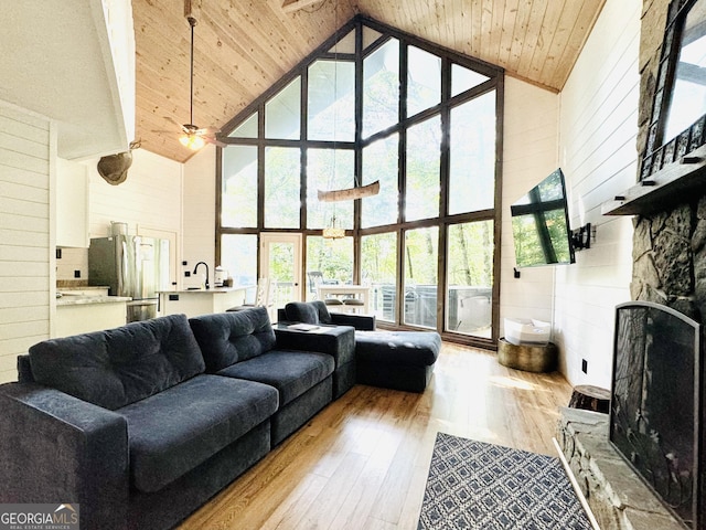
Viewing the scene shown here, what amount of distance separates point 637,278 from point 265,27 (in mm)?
6246

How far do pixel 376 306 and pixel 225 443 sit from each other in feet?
16.7

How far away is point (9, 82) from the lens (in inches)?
93.0

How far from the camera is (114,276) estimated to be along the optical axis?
483 cm

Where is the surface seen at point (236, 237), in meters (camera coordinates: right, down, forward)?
(-2.56, -0.59, 7.07)

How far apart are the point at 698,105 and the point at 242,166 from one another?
7088 mm

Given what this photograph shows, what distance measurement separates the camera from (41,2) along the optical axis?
1761 millimetres

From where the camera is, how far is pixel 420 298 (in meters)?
5.88

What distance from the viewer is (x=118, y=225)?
520cm

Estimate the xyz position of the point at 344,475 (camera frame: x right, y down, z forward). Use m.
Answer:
(-0.05, 1.25, 1.92)

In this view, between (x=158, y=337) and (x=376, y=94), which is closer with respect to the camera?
(x=158, y=337)

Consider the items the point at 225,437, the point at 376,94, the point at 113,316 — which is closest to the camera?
the point at 225,437

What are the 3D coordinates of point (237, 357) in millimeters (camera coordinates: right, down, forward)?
(-930, 743, 2592)

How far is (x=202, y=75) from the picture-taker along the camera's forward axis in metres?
5.43

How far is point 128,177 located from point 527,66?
6.62 m

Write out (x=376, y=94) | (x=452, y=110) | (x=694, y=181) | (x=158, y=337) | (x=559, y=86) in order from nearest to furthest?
(x=694, y=181) → (x=158, y=337) → (x=559, y=86) → (x=452, y=110) → (x=376, y=94)

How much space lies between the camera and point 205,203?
22.9 ft

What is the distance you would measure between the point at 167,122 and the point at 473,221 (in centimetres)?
563

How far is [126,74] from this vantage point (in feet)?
9.57

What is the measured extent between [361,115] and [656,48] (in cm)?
569

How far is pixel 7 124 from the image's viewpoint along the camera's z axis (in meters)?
2.63

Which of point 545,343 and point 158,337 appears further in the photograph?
point 545,343

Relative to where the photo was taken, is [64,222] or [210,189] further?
[210,189]
